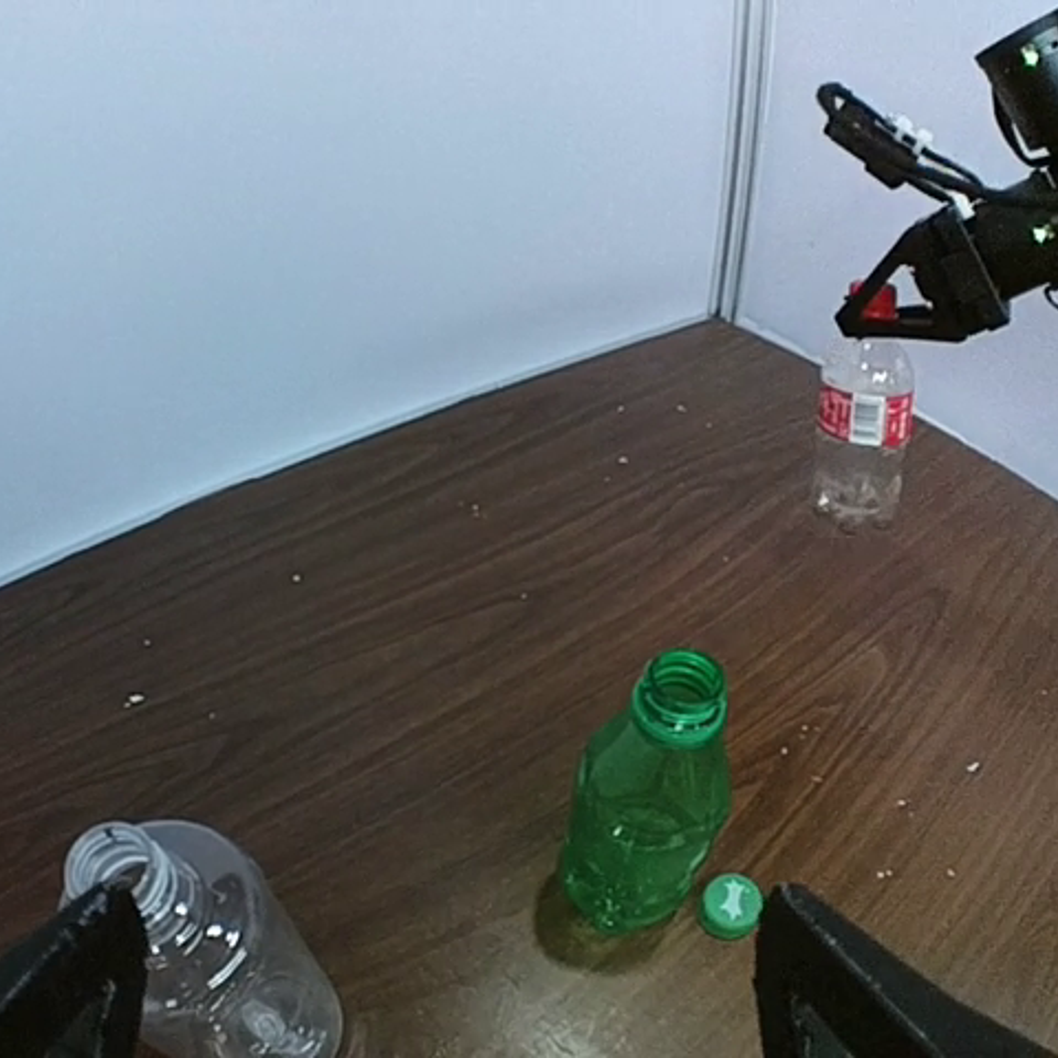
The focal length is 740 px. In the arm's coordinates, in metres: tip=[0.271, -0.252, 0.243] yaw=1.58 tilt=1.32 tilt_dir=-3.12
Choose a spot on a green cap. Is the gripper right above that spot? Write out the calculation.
Green cap: at (728, 898)
Spot straight below the gripper: below the picture
Gap right in the picture: about 0.122 m
Gap up in the picture: about 0.096 m
Picture right, in the arm's axes = (cos(yaw), sin(yaw)) = (cos(1.58), sin(1.58)) = (-0.009, 1.000)
Picture up, in the arm's axes = (-sin(yaw), cos(yaw)) = (-1.000, -0.009)
Move = gap right * picture right + gap up * picture up = 0.122 * (-0.009, 1.000) + 0.096 * (-1.000, -0.009) = (-0.097, 0.121) m
Goal = tip + move = (0.271, -0.252) + (-0.097, 0.121) = (0.174, -0.131) m
Distance to move = sqrt((-0.097)^2 + 0.121^2) = 0.155 m
Lined up (within 0.02 m)? 0.155 >= 0.02, so no
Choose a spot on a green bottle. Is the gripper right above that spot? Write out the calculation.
Green bottle: at (651, 810)
Spot straight below the gripper: below the picture
Gap right in the picture: about 0.065 m
Gap up in the picture: about 0.089 m
Picture right, in the arm's axes = (cos(yaw), sin(yaw)) = (cos(1.58), sin(1.58)) = (-0.009, 1.000)
Picture up, in the arm's axes = (-sin(yaw), cos(yaw)) = (-1.000, -0.009)
Move = gap right * picture right + gap up * picture up = 0.065 * (-0.009, 1.000) + 0.089 * (-1.000, -0.009) = (-0.090, 0.064) m
Goal = tip + move = (0.271, -0.252) + (-0.090, 0.064) = (0.181, -0.188) m
Distance to move = sqrt((-0.090)^2 + 0.064^2) = 0.110 m
Lined up (within 0.02 m)? 0.110 >= 0.02, so no
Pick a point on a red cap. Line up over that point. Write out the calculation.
Red cap: at (887, 303)
Spot straight below the gripper: below the picture
Gap right in the picture: about 0.251 m
Gap up in the picture: about 0.332 m
Picture right, in the arm's axes = (cos(yaw), sin(yaw)) = (cos(1.58), sin(1.58)) = (-0.009, 1.000)
Picture up, in the arm's axes = (-sin(yaw), cos(yaw)) = (-1.000, -0.009)
Move = gap right * picture right + gap up * picture up = 0.251 * (-0.009, 1.000) + 0.332 * (-1.000, -0.009) = (-0.334, 0.248) m
Goal = tip + move = (0.271, -0.252) + (-0.334, 0.248) = (-0.063, -0.004) m
Distance to move = sqrt((-0.334)^2 + 0.248^2) = 0.416 m
Lined up already (within 0.02 m)? 0.416 >= 0.02, so no
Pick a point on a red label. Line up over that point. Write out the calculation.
Red label: at (860, 419)
Spot straight below the gripper: below the picture
Gap right in the picture: about 0.253 m
Gap up in the picture: about 0.333 m
Picture right, in the arm's axes = (cos(yaw), sin(yaw)) = (cos(1.58), sin(1.58)) = (-0.009, 1.000)
Picture up, in the arm's axes = (-sin(yaw), cos(yaw)) = (-1.000, -0.009)
Move = gap right * picture right + gap up * picture up = 0.253 * (-0.009, 1.000) + 0.333 * (-1.000, -0.009) = (-0.335, 0.250) m
Goal = tip + move = (0.271, -0.252) + (-0.335, 0.250) = (-0.064, -0.002) m
Distance to move = sqrt((-0.335)^2 + 0.250^2) = 0.418 m
Lined up already (within 0.02 m)? 0.418 >= 0.02, so no
